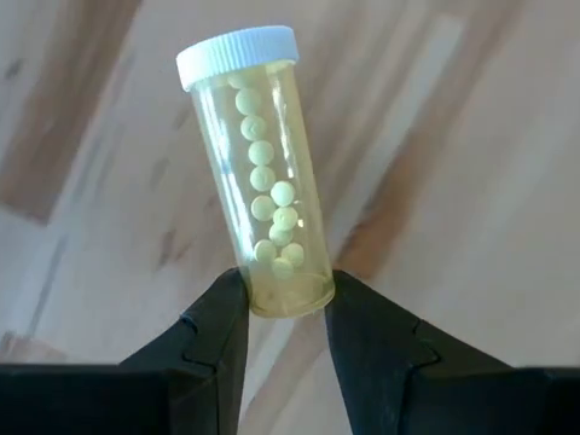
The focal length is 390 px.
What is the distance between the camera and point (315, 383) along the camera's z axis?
0.498 feet

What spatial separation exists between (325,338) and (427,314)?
0.128ft

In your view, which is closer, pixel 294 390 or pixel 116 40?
pixel 116 40

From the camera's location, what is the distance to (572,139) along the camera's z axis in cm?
14.0

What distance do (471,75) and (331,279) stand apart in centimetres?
8.4

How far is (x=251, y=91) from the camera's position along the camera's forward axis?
86 millimetres

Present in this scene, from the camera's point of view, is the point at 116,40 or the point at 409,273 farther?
the point at 409,273

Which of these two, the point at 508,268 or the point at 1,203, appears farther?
the point at 508,268

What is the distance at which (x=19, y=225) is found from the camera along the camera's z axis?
0.12 meters

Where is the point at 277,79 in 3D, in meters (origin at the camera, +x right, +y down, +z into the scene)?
(-0.003, -0.031, 0.088)

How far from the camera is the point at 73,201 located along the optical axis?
0.407ft

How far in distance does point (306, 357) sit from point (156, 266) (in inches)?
2.58

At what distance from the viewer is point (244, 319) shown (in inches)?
3.26

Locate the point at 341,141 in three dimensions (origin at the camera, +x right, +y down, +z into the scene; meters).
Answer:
(0.017, -0.025, 0.130)

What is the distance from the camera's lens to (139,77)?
118 millimetres

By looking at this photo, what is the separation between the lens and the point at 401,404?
65mm

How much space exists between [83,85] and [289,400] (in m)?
0.13

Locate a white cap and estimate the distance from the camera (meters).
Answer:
(238,56), 0.082 meters
